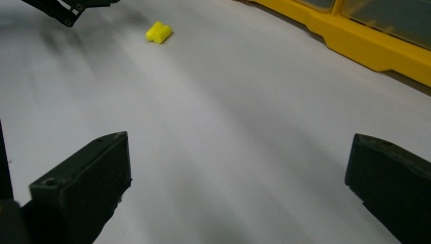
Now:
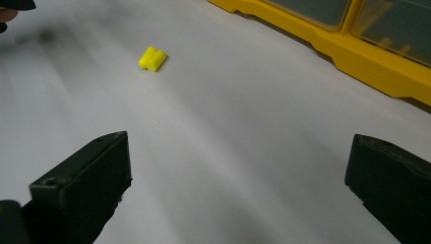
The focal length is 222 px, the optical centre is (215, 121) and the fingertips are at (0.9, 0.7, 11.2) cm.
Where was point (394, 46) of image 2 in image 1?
[380, 25]
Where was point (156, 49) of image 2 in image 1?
[163, 24]
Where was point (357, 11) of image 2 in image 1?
out of view
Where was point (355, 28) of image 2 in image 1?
[345, 10]
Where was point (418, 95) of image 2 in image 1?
[398, 67]
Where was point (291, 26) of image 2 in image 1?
[287, 10]
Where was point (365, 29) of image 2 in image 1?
[354, 12]
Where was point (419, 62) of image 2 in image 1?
[401, 38]
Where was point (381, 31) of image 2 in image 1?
[368, 13]
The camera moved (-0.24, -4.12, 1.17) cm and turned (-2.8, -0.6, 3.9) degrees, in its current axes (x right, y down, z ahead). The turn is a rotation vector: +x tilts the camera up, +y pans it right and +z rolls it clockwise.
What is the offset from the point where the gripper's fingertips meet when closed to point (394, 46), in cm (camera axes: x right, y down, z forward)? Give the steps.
In image 1: (380, 25)
Lens distortion: small
Corrected for the turn = (380, 25) rotated by (2.8, 0.6, -3.9) degrees = (380, -1)
Shift in y = -1 − 46 = -47 px
Pixels from centre = -1 − 121 = -122 px
Depth = (focal length × move down − pixels from centre × move ahead) / shift = (222 × (-4.12) − (-122) × 1.17) / (-47) = (-914.64 − (-142.74)) / (-47) = -771.9 / (-47) = 16.4 cm
Right of the camera ≈ 13.4 cm
Down from the camera ≈ -5.7 cm
Offset = (right, down, depth) − fingertips = (13.4, -5.7, 16.4) − (0.9, 0.7, 11.2) = (12.5, -6.4, 5.2) cm
Between the fingers? no
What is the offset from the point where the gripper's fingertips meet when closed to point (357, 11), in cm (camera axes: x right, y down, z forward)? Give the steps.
In image 1: out of view, so can't triangulate
Estimated depth ≈ 16.5 cm
Right of the camera ≈ 10.7 cm
Down from the camera ≈ -8.3 cm
Offset = (right, down, depth) − fingertips = (10.7, -8.3, 16.5) − (0.9, 0.7, 11.2) = (9.8, -9.0, 5.3) cm
Between the fingers? no
